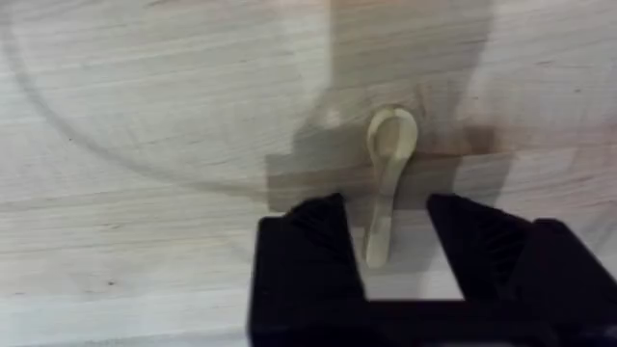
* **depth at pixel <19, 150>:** 18.5 centimetres
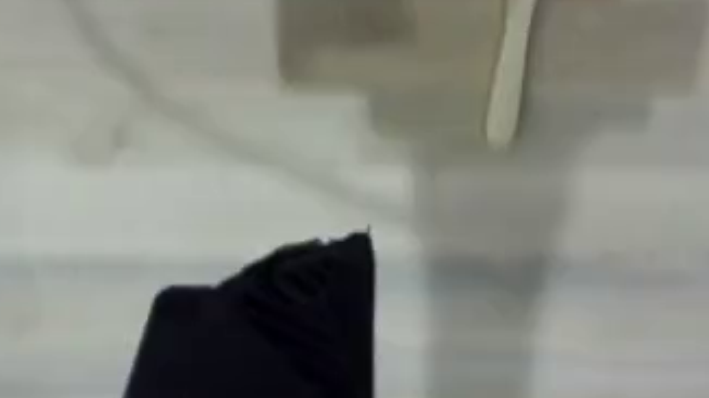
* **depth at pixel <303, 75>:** 36.7 centimetres
